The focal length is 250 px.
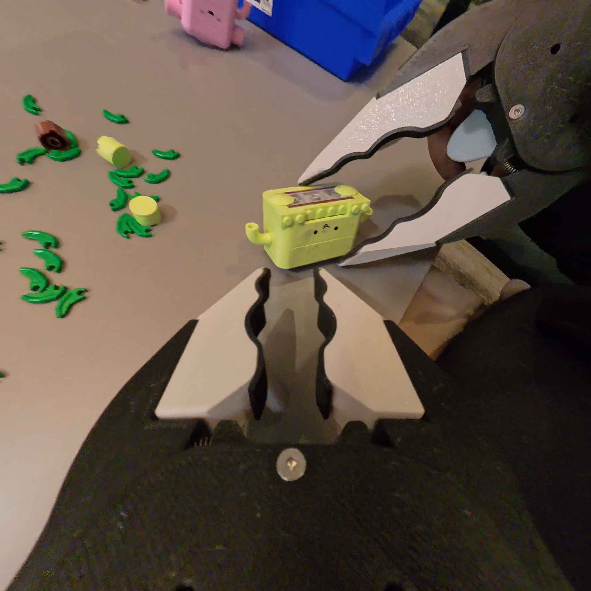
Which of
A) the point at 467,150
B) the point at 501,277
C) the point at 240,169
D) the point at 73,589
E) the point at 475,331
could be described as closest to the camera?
the point at 73,589

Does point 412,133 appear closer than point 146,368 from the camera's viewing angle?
No

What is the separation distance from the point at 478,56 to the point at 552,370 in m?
0.176

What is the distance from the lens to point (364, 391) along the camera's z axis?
0.069m

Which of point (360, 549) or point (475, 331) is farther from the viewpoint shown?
point (475, 331)

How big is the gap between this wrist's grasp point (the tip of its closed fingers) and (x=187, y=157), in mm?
142

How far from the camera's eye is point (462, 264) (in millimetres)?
258

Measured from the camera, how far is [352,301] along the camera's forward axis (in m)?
0.105

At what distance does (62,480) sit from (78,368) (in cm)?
5.0

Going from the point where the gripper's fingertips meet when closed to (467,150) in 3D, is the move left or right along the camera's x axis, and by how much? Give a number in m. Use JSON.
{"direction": "right", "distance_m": 0.105}

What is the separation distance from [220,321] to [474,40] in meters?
0.173

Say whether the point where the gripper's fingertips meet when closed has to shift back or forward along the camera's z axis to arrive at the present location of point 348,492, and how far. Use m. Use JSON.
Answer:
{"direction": "back", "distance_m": 0.106}

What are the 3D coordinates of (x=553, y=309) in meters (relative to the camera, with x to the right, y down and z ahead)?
(0.195, 0.011, 0.188)

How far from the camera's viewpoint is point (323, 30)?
275 mm

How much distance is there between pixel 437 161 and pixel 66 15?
357 mm

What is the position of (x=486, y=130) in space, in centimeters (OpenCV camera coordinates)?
(10.8, -9.3, 14.0)

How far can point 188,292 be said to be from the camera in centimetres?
16.1

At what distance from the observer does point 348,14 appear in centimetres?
25.4

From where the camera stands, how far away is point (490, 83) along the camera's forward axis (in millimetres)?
127

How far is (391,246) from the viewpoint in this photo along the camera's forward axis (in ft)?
0.527

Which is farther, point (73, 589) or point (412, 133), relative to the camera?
point (412, 133)

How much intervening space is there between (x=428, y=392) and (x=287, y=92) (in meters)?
0.323

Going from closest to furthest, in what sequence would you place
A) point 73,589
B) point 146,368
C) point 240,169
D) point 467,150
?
point 73,589, point 146,368, point 467,150, point 240,169

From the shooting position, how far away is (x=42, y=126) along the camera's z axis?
0.163 m

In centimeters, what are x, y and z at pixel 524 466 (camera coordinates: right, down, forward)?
(10.9, 8.2, 11.8)

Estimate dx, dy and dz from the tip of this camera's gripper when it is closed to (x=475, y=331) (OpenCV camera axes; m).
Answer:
(0.133, 0.041, 0.031)
